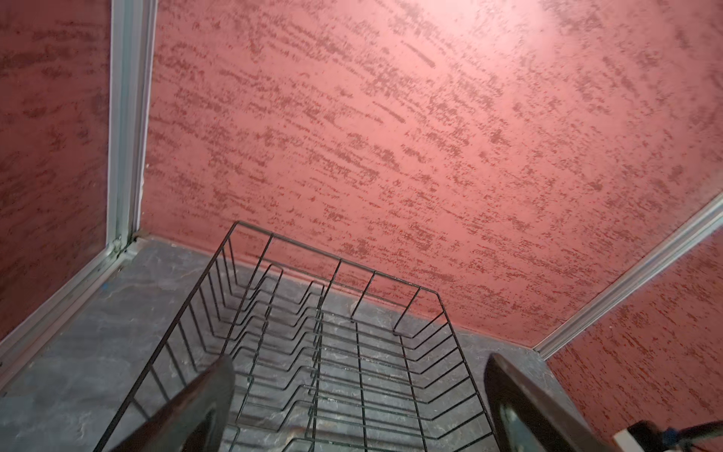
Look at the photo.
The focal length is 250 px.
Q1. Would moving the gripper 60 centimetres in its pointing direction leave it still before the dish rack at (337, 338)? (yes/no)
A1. no

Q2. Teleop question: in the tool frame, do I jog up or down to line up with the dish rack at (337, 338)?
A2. down

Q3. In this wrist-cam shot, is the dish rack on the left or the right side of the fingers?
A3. left

